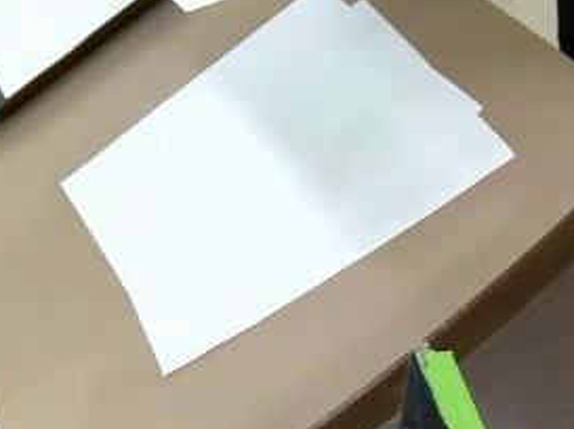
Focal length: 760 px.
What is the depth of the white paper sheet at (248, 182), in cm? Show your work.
Physical span ~ 29.5 cm
Endpoints: (116, 271), (424, 65)
Apparent span = sqrt((424 - 116)**2 + (271 - 65)**2) = 371 px
Distance = focal length * physical span / apparent span = 760 * 29.5 / 371 = 60.4 cm
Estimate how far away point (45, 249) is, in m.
0.638
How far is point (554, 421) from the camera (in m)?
0.399
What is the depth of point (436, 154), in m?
0.539
